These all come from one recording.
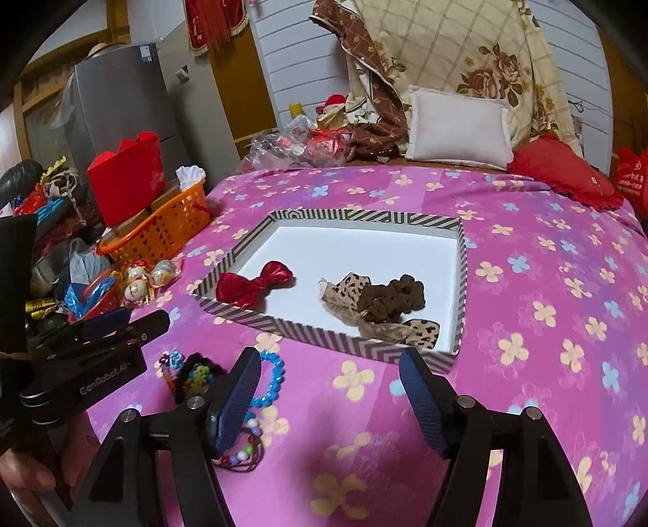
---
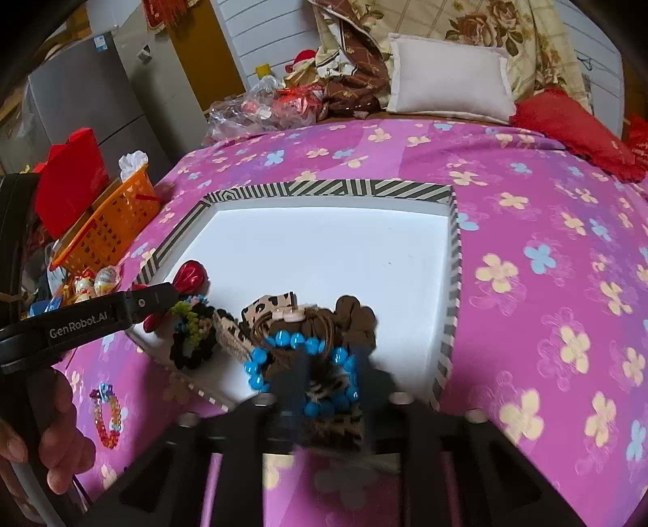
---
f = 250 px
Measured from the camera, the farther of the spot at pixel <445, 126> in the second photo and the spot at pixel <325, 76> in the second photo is the spot at pixel <325, 76> in the second photo.
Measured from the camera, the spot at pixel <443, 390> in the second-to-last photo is 7.5cm away.
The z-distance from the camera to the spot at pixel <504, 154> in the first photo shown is 60.4cm.
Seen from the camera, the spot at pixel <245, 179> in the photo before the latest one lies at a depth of 76.9cm.
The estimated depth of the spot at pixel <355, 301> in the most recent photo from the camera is 16.6cm.
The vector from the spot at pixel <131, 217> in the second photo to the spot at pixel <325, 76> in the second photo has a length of 71.1cm.
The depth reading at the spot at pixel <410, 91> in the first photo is 74.2cm.
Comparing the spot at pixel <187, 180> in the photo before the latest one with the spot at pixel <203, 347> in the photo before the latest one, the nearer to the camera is the spot at pixel <203, 347> in the photo before the latest one.
